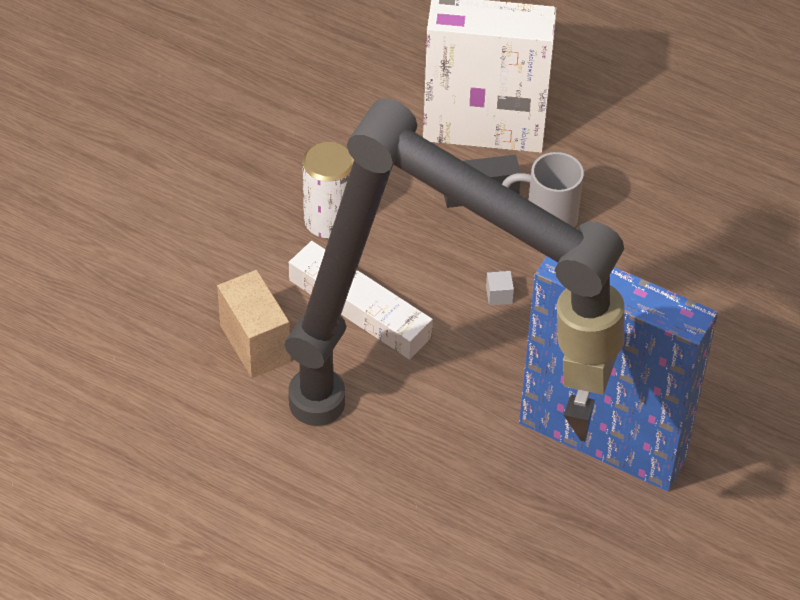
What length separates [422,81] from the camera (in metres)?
3.056

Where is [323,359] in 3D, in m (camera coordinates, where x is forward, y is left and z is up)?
(2.589, 0.089, -0.069)

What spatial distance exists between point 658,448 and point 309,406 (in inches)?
16.54

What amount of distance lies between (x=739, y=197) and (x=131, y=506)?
906mm

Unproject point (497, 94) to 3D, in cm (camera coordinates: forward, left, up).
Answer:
(290.0, -12.7, 26.7)

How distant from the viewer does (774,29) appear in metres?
3.128

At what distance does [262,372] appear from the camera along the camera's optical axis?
108.22 inches

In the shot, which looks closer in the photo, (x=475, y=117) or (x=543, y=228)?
(x=543, y=228)

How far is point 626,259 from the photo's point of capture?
9.422ft

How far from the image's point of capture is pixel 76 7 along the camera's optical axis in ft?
10.271

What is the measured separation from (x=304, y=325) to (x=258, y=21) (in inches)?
27.11

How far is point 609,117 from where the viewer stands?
9.913 ft

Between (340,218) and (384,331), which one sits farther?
(384,331)

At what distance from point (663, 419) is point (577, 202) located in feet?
1.346

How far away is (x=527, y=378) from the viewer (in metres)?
2.633

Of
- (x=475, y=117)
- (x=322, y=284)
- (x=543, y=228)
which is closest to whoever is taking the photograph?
(x=543, y=228)

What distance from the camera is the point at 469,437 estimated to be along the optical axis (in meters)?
2.699
